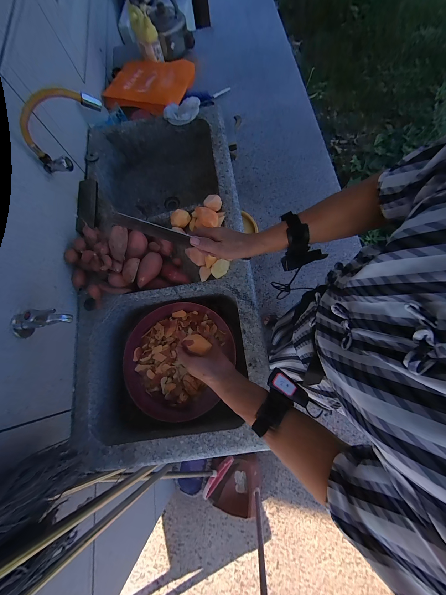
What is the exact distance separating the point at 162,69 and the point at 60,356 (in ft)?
4.31

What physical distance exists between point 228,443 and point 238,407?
0.24 m

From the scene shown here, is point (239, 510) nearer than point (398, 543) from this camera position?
No

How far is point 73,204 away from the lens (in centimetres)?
71.2

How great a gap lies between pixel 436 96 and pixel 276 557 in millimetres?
3233

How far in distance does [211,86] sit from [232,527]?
8.800 feet

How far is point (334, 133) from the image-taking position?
1988mm

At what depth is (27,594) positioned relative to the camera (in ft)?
1.10

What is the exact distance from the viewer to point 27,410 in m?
0.46

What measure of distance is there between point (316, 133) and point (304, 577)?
9.146ft

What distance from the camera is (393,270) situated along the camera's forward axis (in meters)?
0.20

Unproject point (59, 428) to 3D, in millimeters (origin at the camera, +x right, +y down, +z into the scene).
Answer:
(-407, 326, 533)

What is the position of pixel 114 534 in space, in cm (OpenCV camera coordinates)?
(-35.8, 78.3, 70.7)

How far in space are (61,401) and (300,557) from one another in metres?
1.35

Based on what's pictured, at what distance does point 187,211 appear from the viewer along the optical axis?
28.71 inches

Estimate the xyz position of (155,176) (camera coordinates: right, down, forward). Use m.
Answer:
(-0.327, -0.588, 1.040)

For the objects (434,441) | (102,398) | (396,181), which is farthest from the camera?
(102,398)

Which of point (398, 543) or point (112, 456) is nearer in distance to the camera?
point (398, 543)

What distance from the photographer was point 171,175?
0.99 m

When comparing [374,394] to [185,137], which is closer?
[374,394]

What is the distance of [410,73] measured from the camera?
1.73m

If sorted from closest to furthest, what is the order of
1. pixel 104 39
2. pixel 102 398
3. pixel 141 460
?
pixel 141 460 → pixel 102 398 → pixel 104 39

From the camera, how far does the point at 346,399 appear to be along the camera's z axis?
9.59 inches
